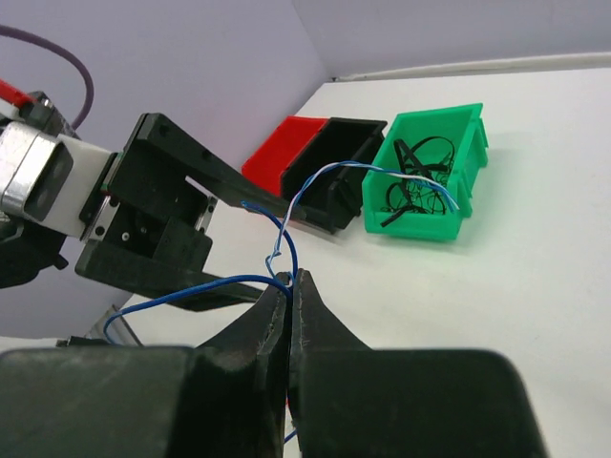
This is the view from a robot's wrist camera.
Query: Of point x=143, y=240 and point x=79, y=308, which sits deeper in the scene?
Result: point x=79, y=308
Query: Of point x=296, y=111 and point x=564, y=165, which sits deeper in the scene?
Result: point x=296, y=111
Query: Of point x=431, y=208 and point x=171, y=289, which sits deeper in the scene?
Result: point x=431, y=208
